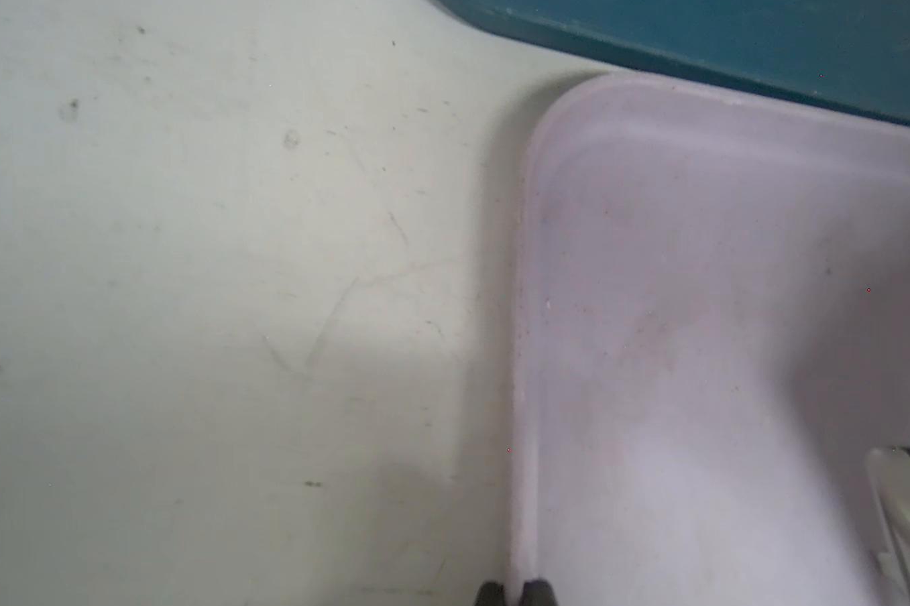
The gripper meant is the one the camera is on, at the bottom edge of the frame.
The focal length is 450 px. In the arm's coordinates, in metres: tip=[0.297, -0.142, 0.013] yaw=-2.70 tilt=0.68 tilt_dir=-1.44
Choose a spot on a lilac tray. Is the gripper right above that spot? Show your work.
Lilac tray: at (674, 369)
Where the gripper would land: (506, 596)
Error right in the picture ≈ 0.040 m
Error up in the picture ≈ 0.047 m
Picture right, in the arm's axes = (cos(yaw), sin(yaw)) = (cos(-2.70), sin(-2.70)) = (-0.904, -0.427)
Picture up, in the arm's axes = (-sin(yaw), cos(yaw)) = (0.427, -0.904)
Move = error right · picture right + error up · picture up = 0.040 · (-0.904, -0.427) + 0.047 · (0.427, -0.904) = (-0.016, -0.060) m
Target = tip + move = (0.297, -0.142) + (-0.016, -0.060) = (0.281, -0.202) m
Distance to move = √((-0.016)² + (-0.060)²) = 0.062 m
Lined up (within 0.02 m)? 0.062 ≥ 0.02, so no
